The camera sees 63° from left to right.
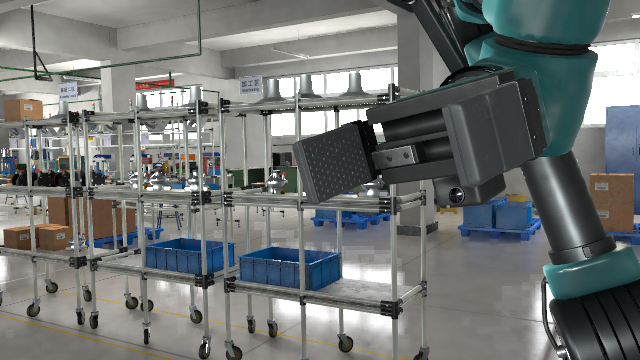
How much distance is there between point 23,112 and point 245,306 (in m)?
2.351

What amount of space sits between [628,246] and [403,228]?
664.3 centimetres

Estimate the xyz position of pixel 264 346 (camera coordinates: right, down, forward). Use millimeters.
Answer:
(-349, 1048, 3313)

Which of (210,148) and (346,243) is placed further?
(210,148)

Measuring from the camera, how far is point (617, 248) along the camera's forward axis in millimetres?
647

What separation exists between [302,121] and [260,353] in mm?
35522

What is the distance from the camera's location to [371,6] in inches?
294.01

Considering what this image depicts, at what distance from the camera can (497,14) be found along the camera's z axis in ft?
1.241

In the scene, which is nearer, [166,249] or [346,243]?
[166,249]

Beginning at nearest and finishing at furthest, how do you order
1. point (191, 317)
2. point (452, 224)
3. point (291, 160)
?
point (191, 317) < point (452, 224) < point (291, 160)

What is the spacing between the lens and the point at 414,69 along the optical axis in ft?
23.063

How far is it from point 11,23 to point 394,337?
8600 millimetres

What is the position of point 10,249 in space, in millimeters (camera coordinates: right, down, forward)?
(-2439, 548, 4150)

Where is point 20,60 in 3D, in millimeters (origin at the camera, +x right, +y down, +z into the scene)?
(-6734, -2687, 11837)

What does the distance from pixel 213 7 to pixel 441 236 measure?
17.348 ft

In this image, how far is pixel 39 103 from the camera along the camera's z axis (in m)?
4.327

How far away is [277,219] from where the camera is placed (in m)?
9.079

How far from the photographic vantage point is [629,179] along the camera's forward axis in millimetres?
6225

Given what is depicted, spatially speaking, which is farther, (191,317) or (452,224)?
(452,224)

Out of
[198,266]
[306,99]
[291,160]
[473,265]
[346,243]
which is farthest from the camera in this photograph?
[291,160]

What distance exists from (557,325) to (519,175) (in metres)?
9.976

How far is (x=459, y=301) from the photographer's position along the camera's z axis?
416.0cm

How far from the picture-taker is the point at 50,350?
332.7 centimetres
